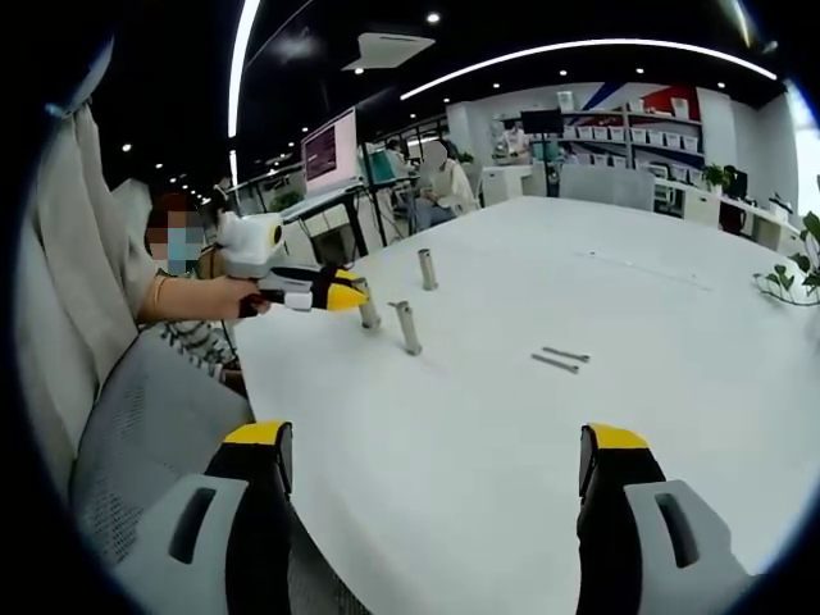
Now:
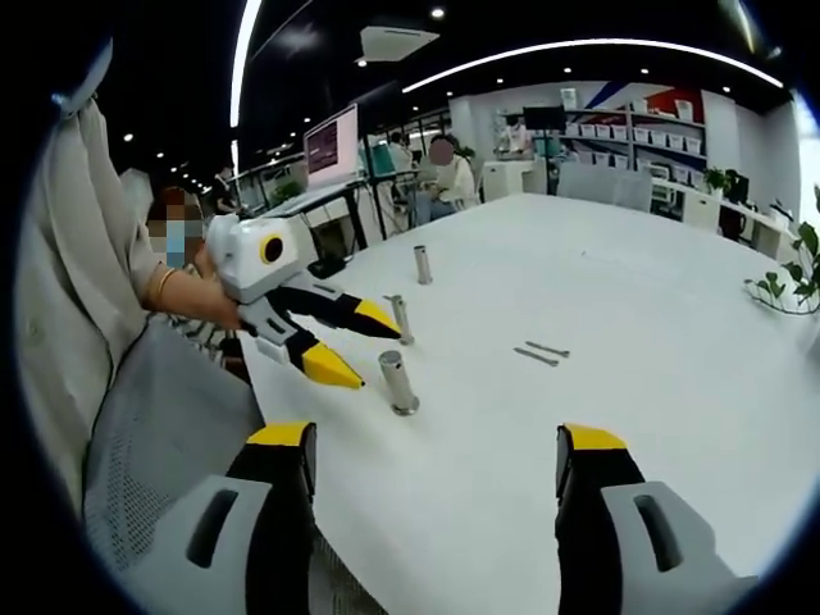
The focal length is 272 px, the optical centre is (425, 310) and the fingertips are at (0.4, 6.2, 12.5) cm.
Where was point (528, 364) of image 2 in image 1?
[546, 371]
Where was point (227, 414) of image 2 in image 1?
[222, 429]
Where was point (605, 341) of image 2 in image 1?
[622, 342]
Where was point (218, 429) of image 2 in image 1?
[212, 446]
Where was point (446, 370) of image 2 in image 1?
[458, 380]
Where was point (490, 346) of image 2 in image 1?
[503, 353]
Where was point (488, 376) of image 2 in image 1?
[504, 384]
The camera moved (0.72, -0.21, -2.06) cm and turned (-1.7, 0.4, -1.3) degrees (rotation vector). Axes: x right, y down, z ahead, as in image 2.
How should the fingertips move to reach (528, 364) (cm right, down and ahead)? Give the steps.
Match in image 1: (546, 371)
Lens distortion: too large to triangulate
Depth ≈ 26.8 cm
Right of the camera ≈ 10.8 cm
Down from the camera ≈ 5.7 cm
From the fingertips = (right, down, depth) - fingertips = (10.8, 5.7, 26.8) - (0.4, 6.2, 12.5) = (10.4, -0.5, 14.3) cm
Between the fingers? no
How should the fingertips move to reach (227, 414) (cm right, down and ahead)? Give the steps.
Match in image 1: (222, 429)
Lens distortion: too large to triangulate
Depth ≈ 23.8 cm
Right of the camera ≈ -23.3 cm
Down from the camera ≈ 12.2 cm
From the fingertips = (right, down, depth) - fingertips = (-23.3, 12.2, 23.8) - (0.4, 6.2, 12.5) = (-23.7, 6.0, 11.3) cm
Between the fingers? no
